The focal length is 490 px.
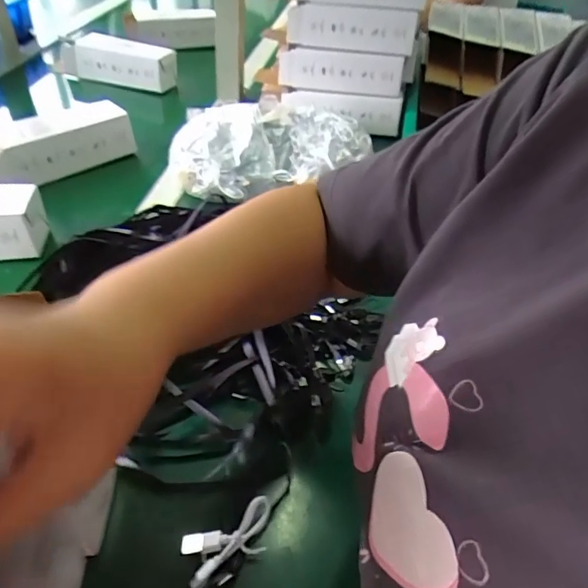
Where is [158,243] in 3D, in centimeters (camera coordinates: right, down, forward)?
(-15.6, -5.8, 55.9)

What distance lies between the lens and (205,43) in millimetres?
1177

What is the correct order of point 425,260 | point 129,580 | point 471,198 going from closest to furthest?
point 471,198 → point 425,260 → point 129,580

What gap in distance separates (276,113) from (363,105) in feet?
0.467

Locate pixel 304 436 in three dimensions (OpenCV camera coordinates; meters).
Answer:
(0.009, 0.121, 0.413)

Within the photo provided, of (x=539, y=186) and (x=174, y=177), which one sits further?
(x=174, y=177)

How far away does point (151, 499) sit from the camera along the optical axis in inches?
14.48

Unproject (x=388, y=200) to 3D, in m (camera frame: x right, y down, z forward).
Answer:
(0.057, -0.057, 0.295)

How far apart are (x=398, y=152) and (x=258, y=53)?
0.790 meters

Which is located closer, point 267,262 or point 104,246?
point 267,262

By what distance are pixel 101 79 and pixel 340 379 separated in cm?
79.4

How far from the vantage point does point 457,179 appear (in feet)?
0.854

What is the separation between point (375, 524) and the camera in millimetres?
222

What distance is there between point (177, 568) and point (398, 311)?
0.255m

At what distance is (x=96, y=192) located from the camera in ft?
2.210

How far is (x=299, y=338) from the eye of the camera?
0.482 m

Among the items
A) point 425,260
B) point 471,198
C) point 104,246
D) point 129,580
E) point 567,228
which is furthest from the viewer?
point 104,246

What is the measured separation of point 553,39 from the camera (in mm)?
832

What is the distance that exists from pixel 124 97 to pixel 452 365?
897 millimetres

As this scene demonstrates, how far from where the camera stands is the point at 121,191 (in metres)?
0.712

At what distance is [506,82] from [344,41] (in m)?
0.552

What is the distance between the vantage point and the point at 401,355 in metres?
0.239

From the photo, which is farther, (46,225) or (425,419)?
(46,225)
